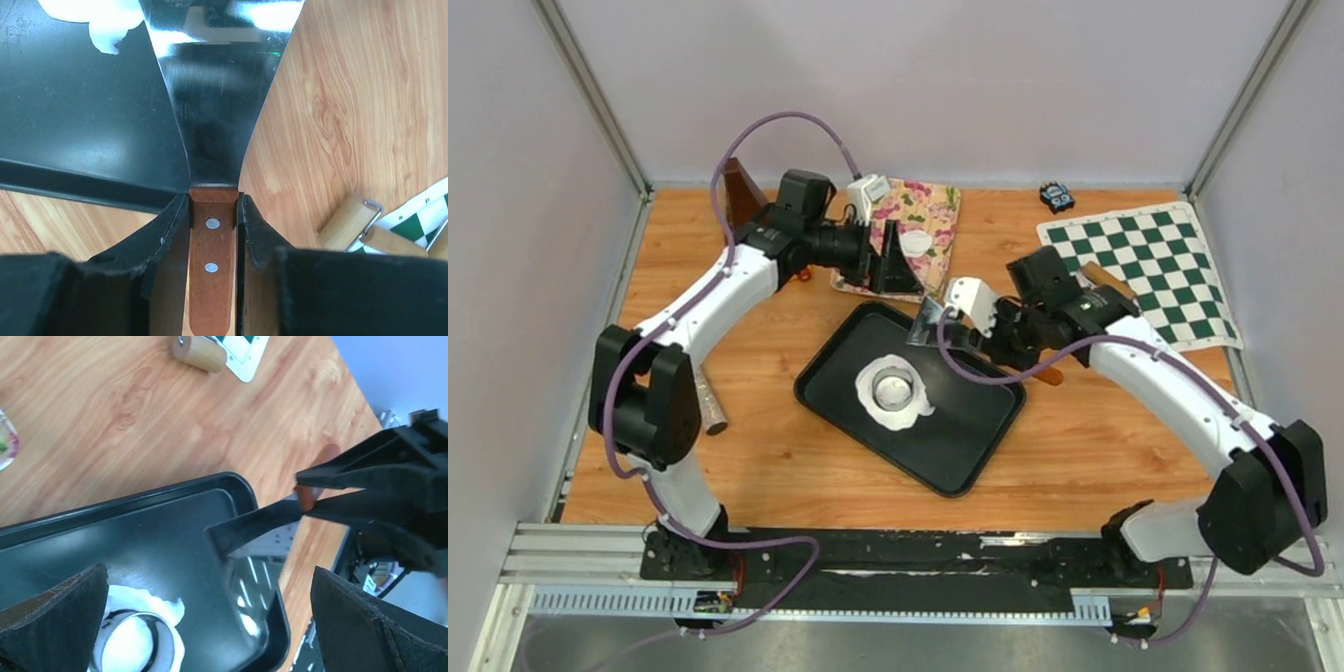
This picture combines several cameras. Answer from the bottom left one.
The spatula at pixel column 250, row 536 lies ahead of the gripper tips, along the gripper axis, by 7.9cm.
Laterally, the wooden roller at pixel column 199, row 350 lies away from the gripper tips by 1.1cm left.
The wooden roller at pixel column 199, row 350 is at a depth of 37.1cm.
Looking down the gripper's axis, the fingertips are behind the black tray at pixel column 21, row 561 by 7.9cm.
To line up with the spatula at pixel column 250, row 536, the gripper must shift right.
